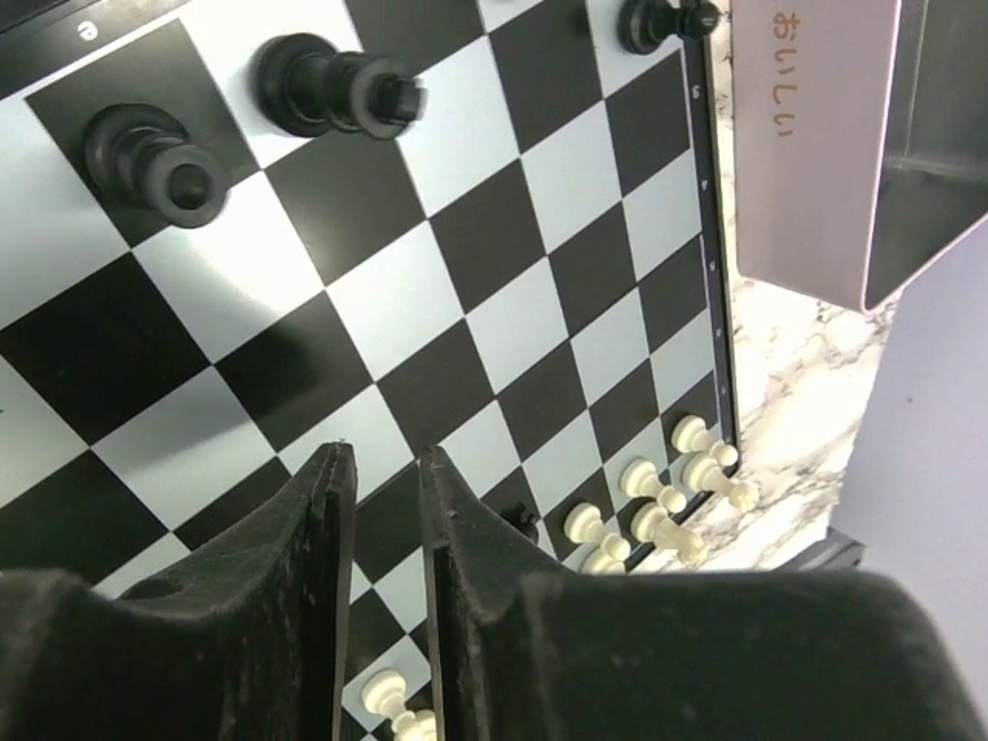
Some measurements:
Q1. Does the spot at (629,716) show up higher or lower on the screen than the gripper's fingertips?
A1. Lower.

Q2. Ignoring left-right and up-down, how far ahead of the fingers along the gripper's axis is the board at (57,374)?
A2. 0.6 cm.

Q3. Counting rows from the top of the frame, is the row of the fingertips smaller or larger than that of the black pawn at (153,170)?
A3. Larger.

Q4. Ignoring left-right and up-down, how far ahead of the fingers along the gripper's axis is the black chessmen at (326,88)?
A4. 3.1 cm.

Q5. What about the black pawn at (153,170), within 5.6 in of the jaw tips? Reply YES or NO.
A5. YES.

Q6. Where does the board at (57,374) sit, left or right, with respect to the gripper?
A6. Left.

